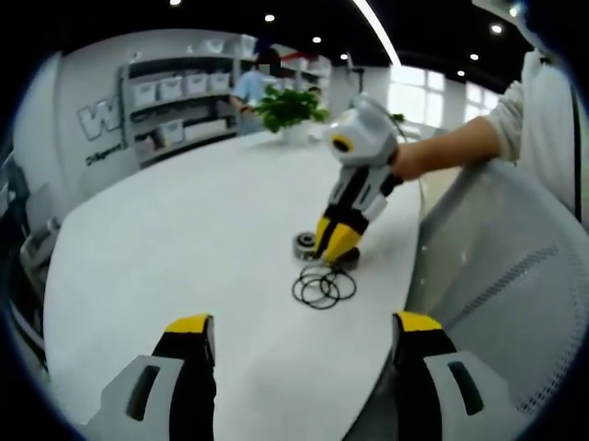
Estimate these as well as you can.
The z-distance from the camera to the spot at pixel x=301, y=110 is 0.77 m.
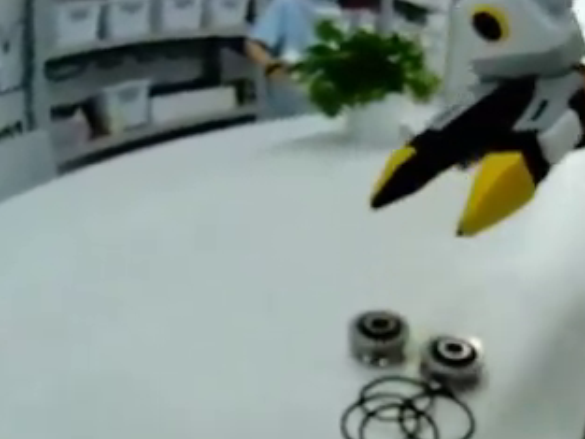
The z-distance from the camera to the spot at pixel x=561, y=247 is 0.39 m.
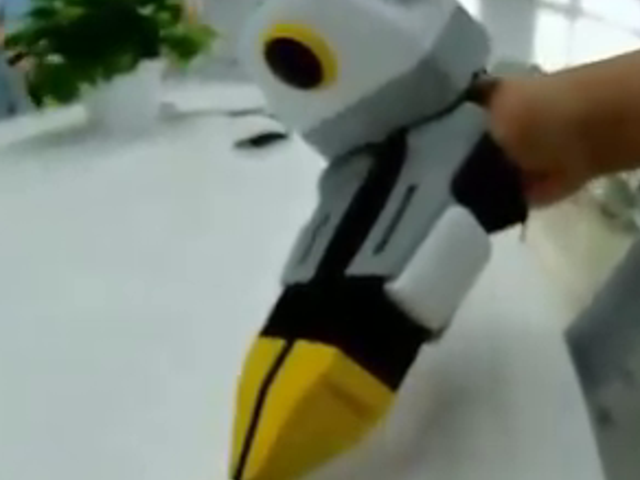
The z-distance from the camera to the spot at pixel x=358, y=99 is 0.16 m.
